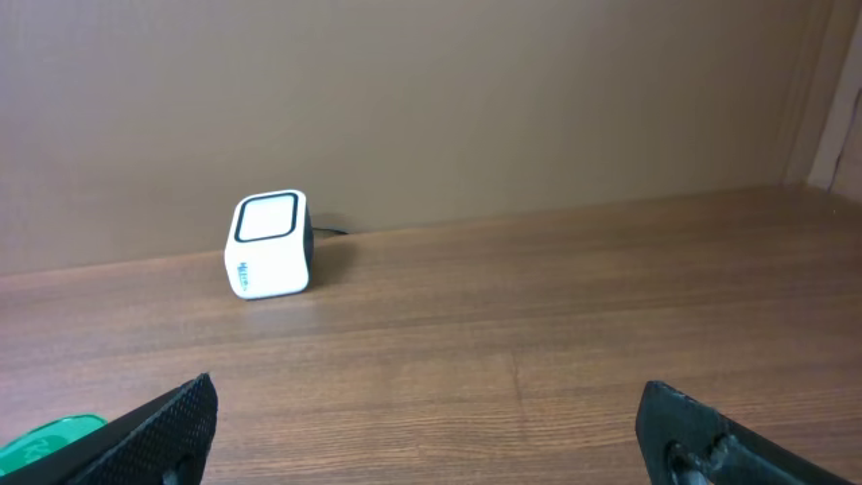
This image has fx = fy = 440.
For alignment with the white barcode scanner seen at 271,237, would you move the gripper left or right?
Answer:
Left.
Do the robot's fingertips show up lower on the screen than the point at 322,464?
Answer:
No.
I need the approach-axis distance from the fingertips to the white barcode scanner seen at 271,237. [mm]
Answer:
379 millimetres.
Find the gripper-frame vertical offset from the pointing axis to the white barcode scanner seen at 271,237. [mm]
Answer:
131 millimetres down.
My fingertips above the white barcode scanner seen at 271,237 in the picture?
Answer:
No.
